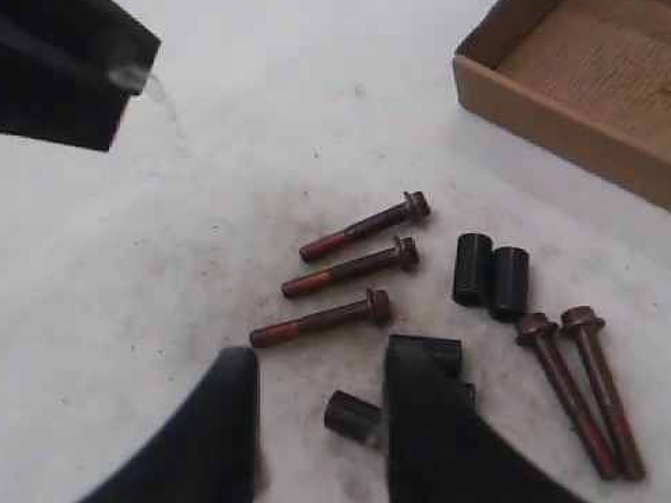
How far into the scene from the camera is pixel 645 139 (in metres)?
0.372

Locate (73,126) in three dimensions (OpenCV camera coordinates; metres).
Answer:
(-0.075, -0.036, 0.195)

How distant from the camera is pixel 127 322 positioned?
38.5 cm

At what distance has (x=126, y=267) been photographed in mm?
403

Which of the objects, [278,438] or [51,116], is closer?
[51,116]

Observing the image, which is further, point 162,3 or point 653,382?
point 162,3

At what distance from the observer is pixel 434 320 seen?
0.349 meters

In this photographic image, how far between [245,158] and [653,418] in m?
0.261

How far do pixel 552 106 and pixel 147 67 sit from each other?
0.710ft

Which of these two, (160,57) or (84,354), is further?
(160,57)

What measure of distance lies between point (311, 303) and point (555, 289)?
4.89 inches

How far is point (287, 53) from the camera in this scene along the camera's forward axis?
46.3 cm

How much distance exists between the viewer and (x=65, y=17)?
205 mm

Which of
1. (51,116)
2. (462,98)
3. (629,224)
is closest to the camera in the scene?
(51,116)

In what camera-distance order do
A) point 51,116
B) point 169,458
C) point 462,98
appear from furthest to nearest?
point 462,98
point 51,116
point 169,458

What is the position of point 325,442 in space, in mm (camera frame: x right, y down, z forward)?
(-5, 89, 331)

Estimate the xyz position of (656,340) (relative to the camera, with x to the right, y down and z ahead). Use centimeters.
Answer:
(14.7, 4.0, 32.3)

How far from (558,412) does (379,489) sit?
0.087m

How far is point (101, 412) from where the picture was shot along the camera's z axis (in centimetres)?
36.1

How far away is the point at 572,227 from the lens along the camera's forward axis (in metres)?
0.358

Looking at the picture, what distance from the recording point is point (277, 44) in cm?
47.0

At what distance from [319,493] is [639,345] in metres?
0.161

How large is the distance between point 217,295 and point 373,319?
0.092 metres
